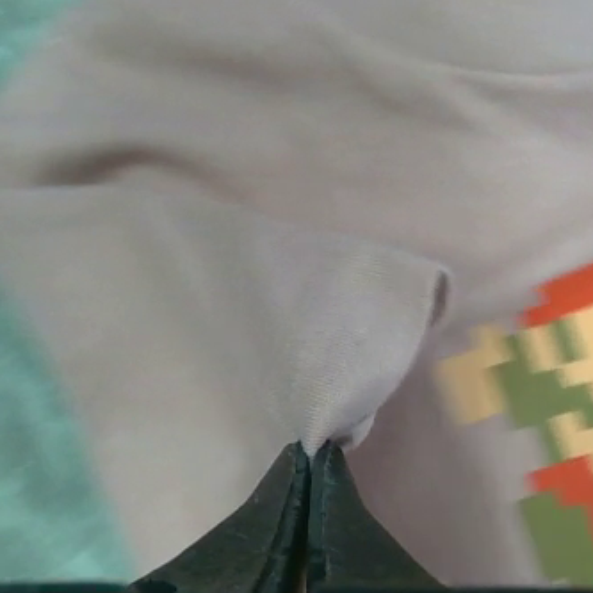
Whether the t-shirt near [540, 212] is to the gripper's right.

yes

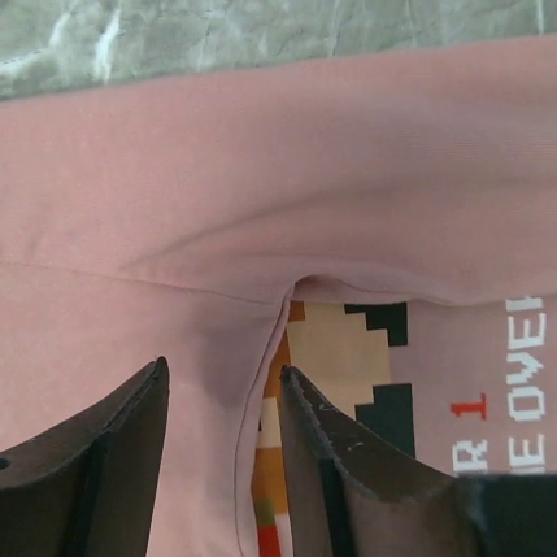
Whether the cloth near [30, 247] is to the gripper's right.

no

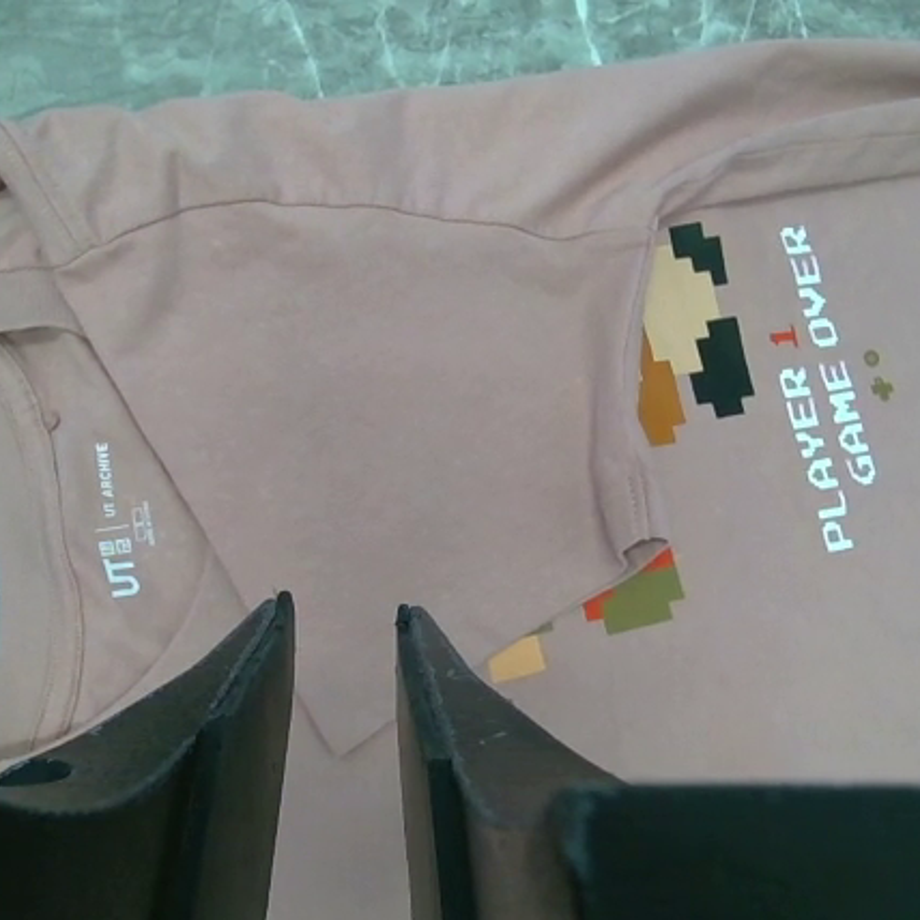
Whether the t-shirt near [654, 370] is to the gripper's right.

yes

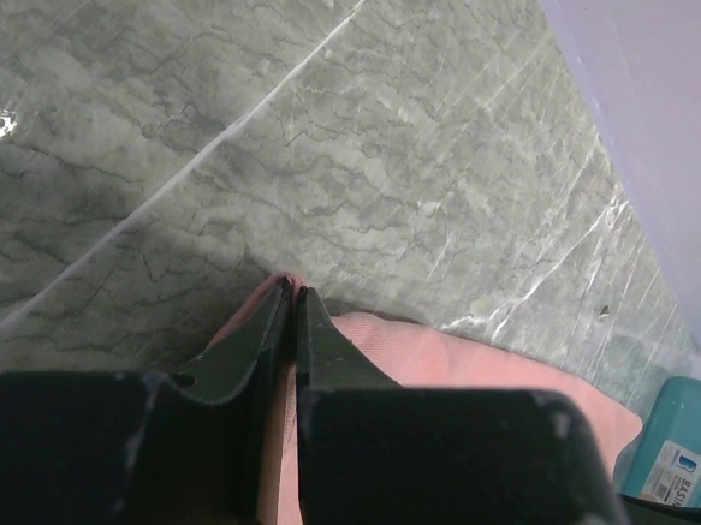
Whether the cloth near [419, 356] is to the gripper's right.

yes

